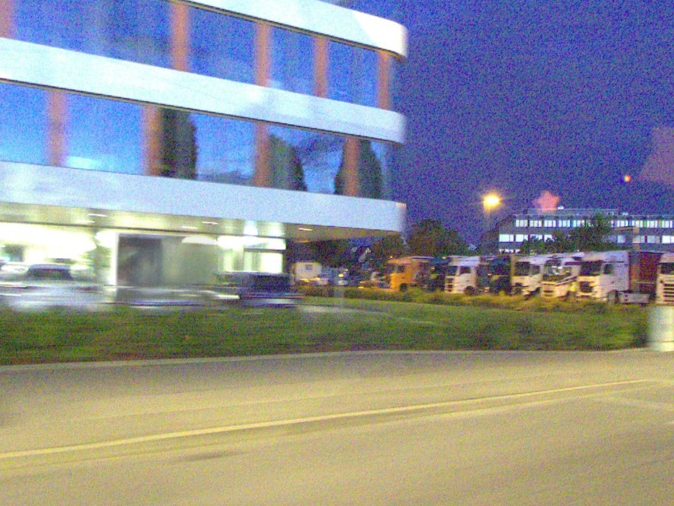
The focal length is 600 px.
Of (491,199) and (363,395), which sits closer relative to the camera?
(363,395)

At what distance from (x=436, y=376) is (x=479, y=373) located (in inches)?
36.1

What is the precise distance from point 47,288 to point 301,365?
5571mm

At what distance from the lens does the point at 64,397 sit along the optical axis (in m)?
7.71

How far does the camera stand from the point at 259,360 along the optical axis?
11.3 meters

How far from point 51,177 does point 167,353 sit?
9973mm

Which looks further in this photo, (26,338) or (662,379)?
(662,379)

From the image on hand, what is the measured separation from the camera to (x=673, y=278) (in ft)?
138

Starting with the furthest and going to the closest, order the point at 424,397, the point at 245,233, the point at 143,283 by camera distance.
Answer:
1. the point at 245,233
2. the point at 143,283
3. the point at 424,397

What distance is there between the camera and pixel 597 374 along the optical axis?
36.8ft

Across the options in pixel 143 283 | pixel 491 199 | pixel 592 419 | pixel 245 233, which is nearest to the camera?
pixel 592 419

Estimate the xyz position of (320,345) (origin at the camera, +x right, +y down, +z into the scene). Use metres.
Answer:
(-0.37, 1.90, 12.82)

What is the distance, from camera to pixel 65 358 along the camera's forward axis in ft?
32.2

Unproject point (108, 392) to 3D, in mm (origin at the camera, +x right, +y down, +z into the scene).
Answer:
(-3139, 1837, 8007)

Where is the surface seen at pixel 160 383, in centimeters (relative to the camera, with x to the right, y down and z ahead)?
(-263, 186, 875)

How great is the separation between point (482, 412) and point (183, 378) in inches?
178

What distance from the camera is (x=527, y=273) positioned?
5326cm

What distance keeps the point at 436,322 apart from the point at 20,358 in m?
8.78

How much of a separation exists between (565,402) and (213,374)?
543 cm

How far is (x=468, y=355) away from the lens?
13171 millimetres

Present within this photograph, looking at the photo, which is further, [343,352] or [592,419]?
[343,352]

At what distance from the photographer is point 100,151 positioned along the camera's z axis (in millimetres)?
19072

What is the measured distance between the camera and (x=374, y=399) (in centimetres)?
822
